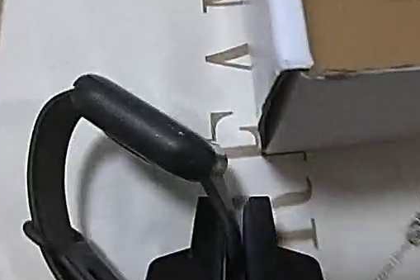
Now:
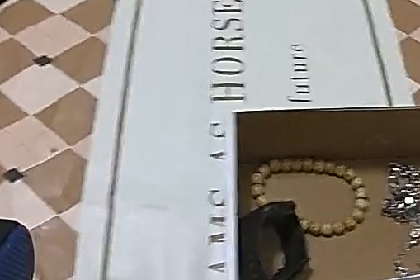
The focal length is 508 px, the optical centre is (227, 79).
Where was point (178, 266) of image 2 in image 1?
[142, 66]
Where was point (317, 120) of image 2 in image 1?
out of view
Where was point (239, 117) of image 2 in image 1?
out of view
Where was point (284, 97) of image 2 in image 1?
out of view
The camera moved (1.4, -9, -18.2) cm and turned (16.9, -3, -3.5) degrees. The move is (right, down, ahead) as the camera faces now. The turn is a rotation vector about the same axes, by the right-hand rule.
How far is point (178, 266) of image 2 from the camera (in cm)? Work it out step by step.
In image 1: (142, 66)
Lens distortion: too large to triangulate
Estimated depth ~ 33.9 cm
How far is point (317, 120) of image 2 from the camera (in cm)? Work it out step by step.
In image 1: out of view, so can't triangulate
Estimated depth ~ 34.3 cm
